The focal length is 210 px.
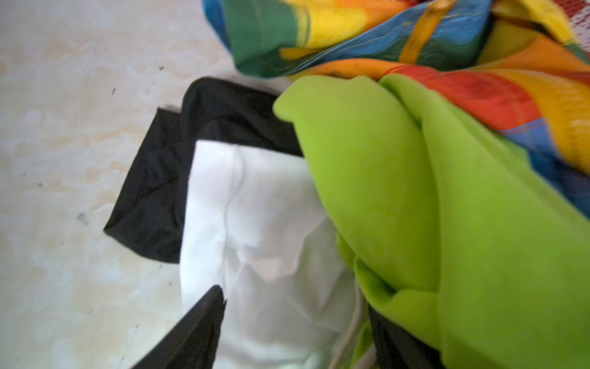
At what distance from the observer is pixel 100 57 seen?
0.20 meters

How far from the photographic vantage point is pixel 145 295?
0.544 feet

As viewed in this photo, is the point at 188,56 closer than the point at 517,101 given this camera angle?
No

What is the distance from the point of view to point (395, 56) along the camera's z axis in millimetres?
174

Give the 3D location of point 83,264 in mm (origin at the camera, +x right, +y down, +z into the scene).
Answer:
(-172, 63, 164)

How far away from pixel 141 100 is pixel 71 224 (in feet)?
0.38

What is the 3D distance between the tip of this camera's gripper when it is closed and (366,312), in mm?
56

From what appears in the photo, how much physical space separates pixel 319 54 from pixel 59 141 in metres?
0.23

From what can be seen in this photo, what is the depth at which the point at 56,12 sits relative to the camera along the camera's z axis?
20.7 cm

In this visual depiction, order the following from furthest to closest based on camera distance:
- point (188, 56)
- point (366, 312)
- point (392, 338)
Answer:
1. point (188, 56)
2. point (366, 312)
3. point (392, 338)

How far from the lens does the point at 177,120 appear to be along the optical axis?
194mm

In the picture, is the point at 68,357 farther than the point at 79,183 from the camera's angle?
No

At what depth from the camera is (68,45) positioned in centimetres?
20.1

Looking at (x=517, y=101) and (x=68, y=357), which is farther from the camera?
(x=68, y=357)

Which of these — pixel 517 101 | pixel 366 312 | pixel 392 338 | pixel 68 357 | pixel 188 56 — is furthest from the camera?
pixel 188 56

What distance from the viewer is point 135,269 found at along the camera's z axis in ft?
0.55

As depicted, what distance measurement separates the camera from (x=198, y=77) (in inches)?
8.37

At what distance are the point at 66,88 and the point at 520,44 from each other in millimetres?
386

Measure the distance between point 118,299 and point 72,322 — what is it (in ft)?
0.10

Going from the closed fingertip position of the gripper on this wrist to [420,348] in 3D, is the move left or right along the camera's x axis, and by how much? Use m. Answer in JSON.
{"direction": "right", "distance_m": 0.036}

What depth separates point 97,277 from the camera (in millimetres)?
164

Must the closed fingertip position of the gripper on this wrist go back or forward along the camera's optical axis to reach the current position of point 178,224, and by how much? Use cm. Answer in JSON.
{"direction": "forward", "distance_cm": 7.5}

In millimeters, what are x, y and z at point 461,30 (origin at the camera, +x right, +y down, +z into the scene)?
(134, -115, 170)

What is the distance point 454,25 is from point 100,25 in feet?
1.09

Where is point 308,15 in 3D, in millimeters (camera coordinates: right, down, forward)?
(7, -110, 148)

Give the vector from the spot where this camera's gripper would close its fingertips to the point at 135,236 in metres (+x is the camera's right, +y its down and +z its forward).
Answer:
(-0.133, -0.007, 0.074)

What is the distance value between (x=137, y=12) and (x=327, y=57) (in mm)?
216
